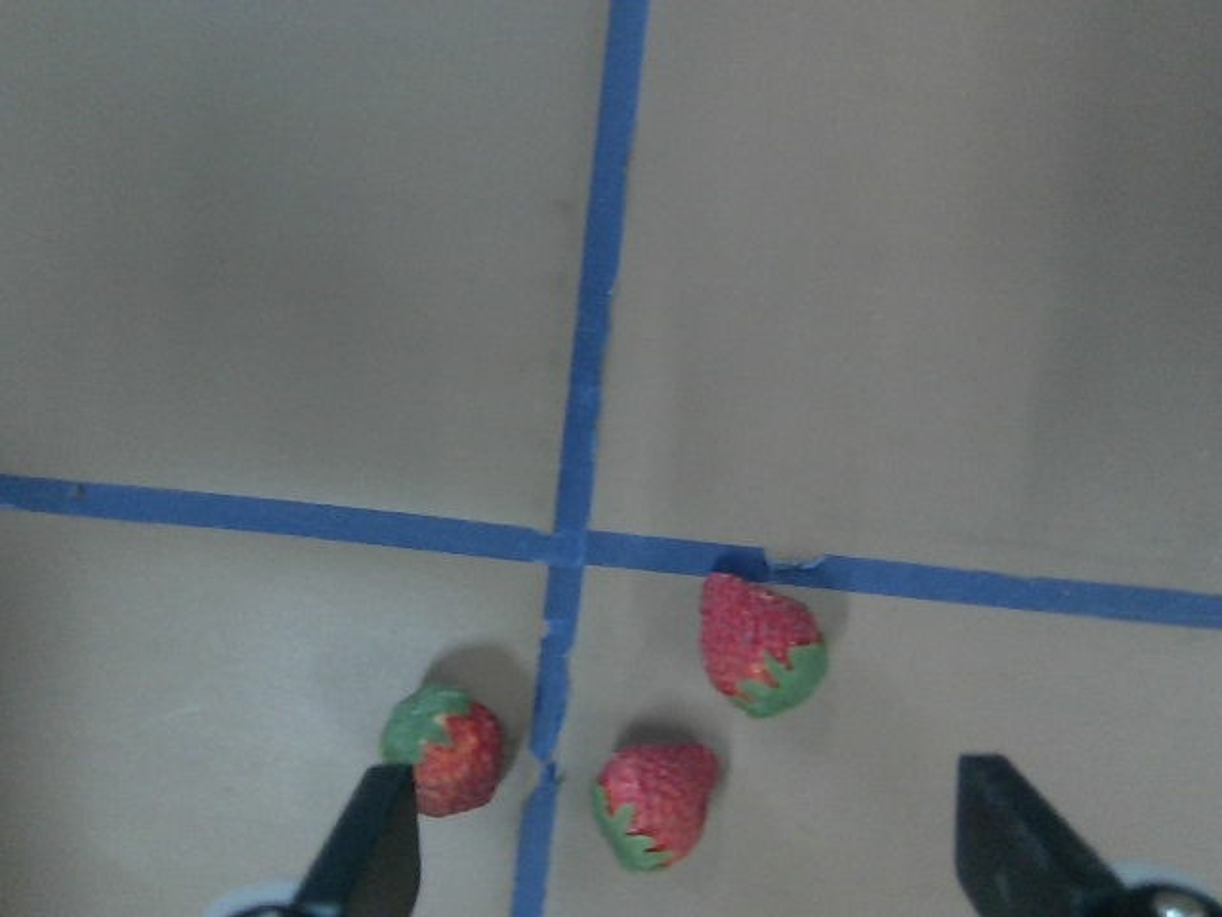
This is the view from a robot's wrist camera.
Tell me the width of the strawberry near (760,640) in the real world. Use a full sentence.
A gripper closing on the strawberry near (760,640) needs an opening of about 0.031 metres.

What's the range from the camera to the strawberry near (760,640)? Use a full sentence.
The image puts the strawberry near (760,640) at a depth of 0.218 metres.

